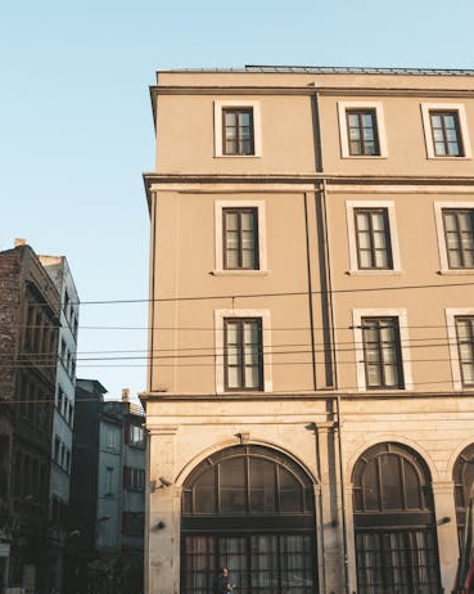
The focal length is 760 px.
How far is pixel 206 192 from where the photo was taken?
24.9m

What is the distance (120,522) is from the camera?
2128 inches

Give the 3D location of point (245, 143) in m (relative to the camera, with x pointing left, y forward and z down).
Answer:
(-0.31, 26.00, -5.24)

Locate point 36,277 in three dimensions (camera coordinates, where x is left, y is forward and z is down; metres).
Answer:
(9.52, 35.98, -0.95)

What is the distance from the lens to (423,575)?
70.6ft

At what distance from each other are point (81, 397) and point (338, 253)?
118 feet

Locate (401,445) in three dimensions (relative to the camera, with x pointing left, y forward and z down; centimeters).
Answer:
(-485, 2250, 438)

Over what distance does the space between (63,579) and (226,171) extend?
31150 mm

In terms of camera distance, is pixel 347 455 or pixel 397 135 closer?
pixel 347 455

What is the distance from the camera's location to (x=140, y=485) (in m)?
58.5

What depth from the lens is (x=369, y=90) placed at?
26.4 metres

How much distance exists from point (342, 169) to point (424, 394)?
796 centimetres

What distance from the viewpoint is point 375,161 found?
25.7 m

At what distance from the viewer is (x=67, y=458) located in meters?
46.7

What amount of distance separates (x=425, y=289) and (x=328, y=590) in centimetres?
952

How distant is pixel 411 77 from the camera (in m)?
26.9

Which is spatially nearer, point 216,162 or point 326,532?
point 326,532

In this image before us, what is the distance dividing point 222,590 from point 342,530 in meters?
3.85

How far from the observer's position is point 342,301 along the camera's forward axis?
23806mm

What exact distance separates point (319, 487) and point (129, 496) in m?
37.2
